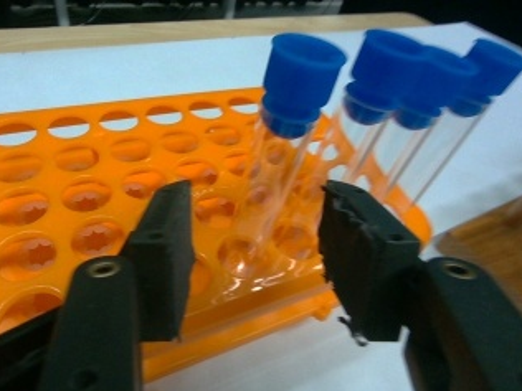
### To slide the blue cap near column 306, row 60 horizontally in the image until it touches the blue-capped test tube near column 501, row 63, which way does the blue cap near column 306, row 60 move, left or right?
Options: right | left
right

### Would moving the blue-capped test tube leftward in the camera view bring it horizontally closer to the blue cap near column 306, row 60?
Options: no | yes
yes

